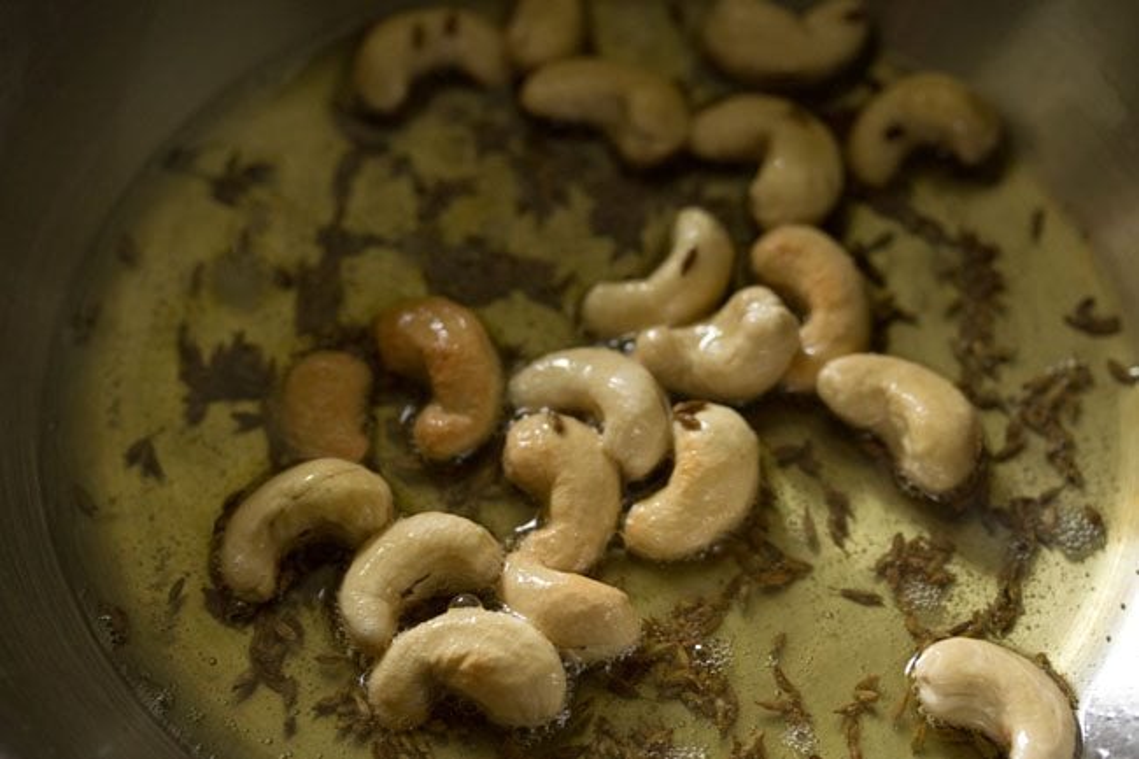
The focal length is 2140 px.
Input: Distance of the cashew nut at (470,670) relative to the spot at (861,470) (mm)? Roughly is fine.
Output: 71 millimetres
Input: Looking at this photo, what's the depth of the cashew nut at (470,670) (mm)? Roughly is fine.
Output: 283 millimetres
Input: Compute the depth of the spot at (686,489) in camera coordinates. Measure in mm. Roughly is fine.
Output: 302 millimetres
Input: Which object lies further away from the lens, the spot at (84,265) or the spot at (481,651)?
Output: the spot at (84,265)
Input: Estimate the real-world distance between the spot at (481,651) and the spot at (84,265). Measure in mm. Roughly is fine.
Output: 99 millimetres
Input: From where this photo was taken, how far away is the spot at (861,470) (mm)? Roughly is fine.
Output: 318 millimetres
